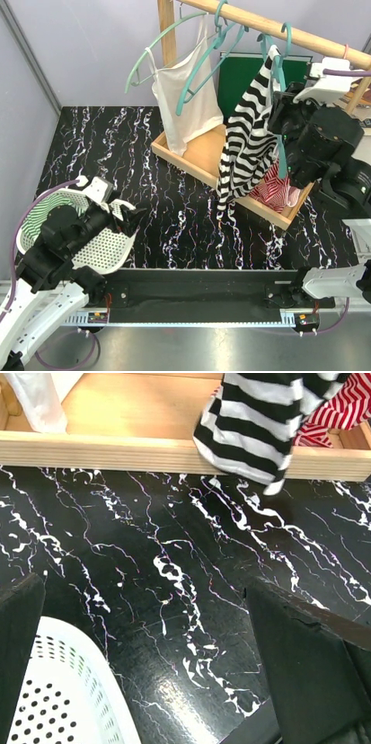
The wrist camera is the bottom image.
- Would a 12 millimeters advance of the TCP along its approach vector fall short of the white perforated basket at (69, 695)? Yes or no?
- yes
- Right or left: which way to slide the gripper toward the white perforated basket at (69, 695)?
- left
